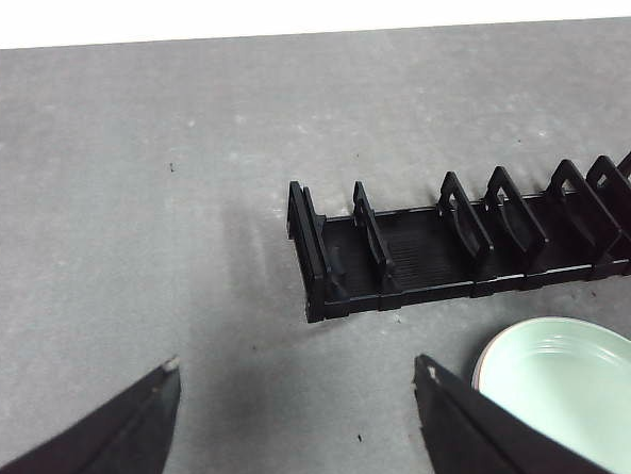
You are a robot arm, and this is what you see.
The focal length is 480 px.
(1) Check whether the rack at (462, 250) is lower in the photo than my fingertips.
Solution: no
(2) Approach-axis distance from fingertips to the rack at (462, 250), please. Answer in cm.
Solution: 37.0 cm
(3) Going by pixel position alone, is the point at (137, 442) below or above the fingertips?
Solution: below
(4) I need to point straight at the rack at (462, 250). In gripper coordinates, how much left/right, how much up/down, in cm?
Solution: right: 17.0 cm, then down: 10.0 cm
